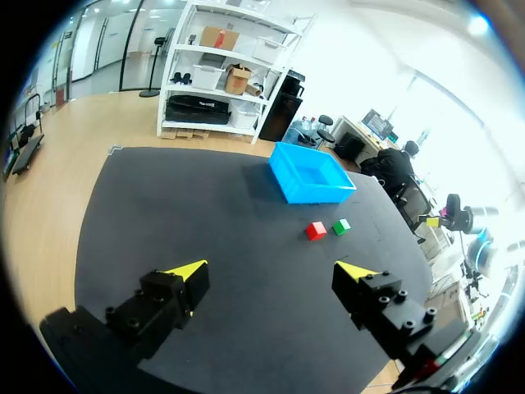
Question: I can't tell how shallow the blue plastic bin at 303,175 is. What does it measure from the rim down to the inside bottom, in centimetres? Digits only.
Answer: 6.6

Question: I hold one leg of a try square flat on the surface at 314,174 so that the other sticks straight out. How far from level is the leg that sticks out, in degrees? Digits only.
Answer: 87

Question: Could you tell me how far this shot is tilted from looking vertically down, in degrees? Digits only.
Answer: 48

